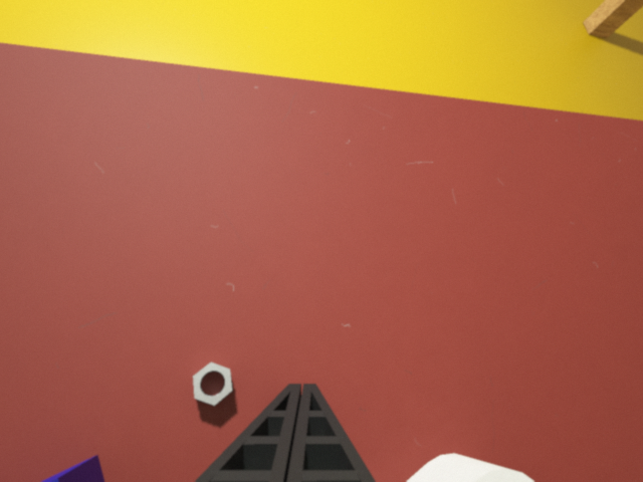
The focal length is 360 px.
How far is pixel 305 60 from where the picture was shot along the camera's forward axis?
1164 millimetres

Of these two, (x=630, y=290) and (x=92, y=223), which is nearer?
(x=92, y=223)

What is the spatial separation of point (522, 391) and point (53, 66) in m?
0.265

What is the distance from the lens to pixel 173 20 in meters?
1.080

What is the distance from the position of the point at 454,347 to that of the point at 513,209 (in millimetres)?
96

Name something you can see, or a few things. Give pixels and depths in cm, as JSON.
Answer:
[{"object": "nut", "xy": [199, 378], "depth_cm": 13.1}]

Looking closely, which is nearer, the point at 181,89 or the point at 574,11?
the point at 181,89

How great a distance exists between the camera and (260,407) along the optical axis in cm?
13.9

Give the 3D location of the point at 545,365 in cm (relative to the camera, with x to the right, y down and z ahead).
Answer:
(11.3, 6.3, 17.9)

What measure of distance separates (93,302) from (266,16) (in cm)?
129.9

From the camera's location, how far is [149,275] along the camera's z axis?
0.146m

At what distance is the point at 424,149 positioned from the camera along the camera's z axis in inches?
8.25

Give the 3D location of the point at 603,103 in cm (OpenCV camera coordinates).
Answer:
(123.3, -60.0, 154.1)

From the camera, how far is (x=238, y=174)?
172mm

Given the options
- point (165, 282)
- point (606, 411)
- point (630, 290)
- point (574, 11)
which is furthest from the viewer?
point (574, 11)

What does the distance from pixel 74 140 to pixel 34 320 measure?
0.251 ft

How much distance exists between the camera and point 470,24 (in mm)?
1484

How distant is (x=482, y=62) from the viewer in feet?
4.636
